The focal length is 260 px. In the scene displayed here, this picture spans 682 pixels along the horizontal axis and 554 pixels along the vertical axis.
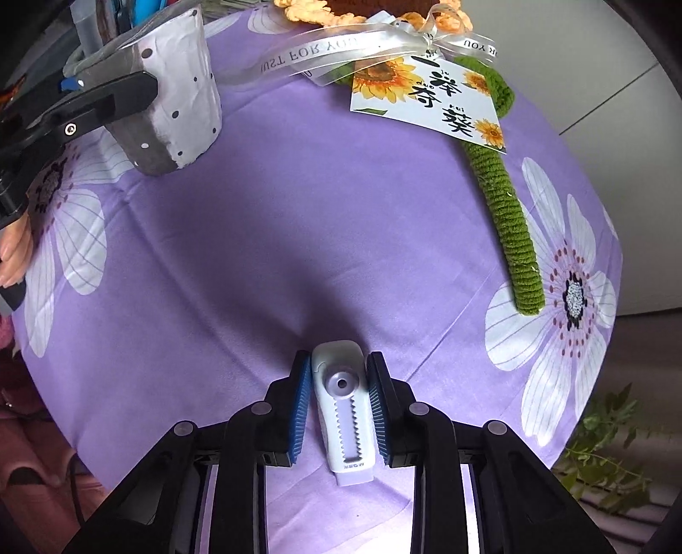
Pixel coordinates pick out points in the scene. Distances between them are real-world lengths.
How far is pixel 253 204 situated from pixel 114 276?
0.315ft

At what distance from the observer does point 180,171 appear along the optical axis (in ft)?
0.415

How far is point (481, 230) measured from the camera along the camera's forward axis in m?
0.157

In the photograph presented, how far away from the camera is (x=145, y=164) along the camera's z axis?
109 millimetres

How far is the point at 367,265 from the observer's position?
0.140m

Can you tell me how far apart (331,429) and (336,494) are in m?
0.054

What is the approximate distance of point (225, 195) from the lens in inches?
5.12

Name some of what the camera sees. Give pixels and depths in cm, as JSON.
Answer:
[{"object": "round table", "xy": [299, 222], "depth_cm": 13.6}, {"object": "white correction-tape dispenser", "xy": [343, 409], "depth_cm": 11.3}]

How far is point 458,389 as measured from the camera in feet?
0.462

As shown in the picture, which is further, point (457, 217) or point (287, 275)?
point (457, 217)

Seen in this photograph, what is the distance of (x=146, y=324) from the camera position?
0.114 metres

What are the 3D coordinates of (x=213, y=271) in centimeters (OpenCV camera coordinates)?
(-6.5, -1.0, 12.5)

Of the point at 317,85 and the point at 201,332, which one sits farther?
the point at 317,85

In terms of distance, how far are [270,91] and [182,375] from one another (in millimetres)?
192

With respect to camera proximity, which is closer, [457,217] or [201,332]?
[201,332]

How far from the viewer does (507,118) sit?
18.7cm

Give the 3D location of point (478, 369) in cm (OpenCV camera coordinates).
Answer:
(8.9, 5.0, 14.5)

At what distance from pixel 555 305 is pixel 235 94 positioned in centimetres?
30.0
